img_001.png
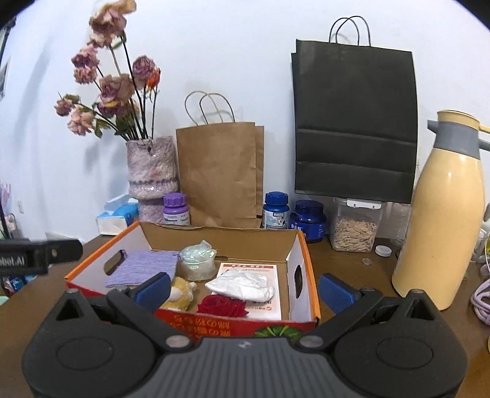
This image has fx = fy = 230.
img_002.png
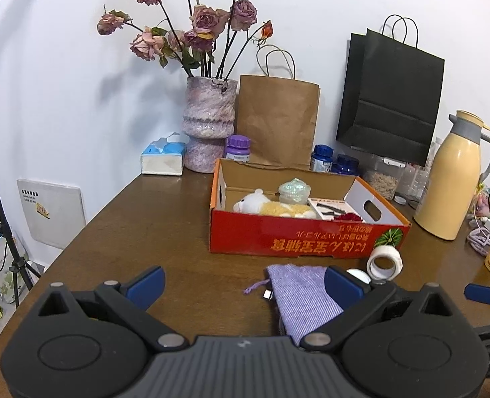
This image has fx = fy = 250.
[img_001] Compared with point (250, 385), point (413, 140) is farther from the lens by 12 inches.
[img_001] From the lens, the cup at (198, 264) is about 14 inches away.
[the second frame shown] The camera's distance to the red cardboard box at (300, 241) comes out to 13 inches.
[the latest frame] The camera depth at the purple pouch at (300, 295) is 10 inches.
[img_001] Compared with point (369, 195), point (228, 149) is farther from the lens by 3 inches.
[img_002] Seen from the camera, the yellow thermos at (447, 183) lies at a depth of 17 inches.
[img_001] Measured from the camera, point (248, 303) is 11 inches away.
